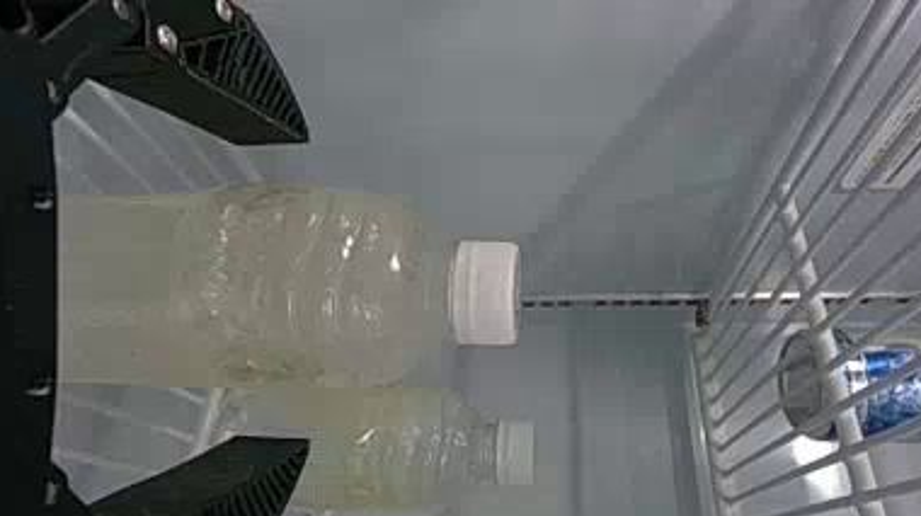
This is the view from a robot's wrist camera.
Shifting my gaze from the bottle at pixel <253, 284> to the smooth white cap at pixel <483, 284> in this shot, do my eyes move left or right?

right

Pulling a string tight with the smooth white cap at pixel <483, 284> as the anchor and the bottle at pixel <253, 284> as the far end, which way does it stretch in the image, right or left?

left

